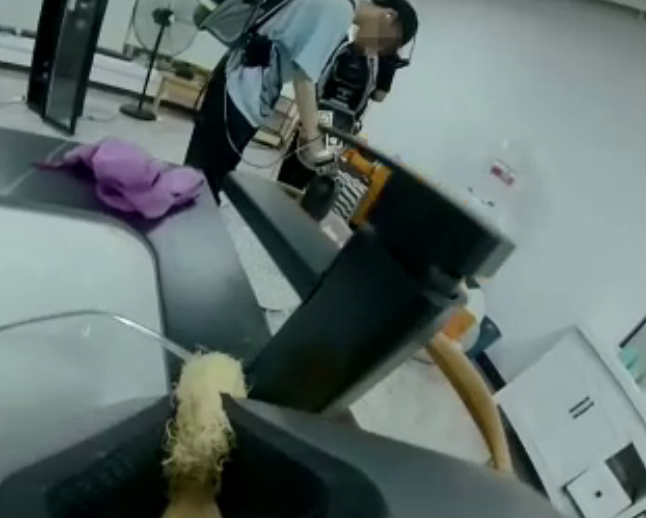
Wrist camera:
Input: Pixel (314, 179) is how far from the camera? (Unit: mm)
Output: 1364
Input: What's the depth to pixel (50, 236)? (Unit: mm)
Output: 206
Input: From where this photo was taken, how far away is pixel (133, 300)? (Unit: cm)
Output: 21.9
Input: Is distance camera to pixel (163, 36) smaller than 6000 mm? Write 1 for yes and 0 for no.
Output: 1
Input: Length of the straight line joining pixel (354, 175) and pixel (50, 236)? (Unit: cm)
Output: 309.0
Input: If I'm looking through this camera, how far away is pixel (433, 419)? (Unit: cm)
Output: 167.7
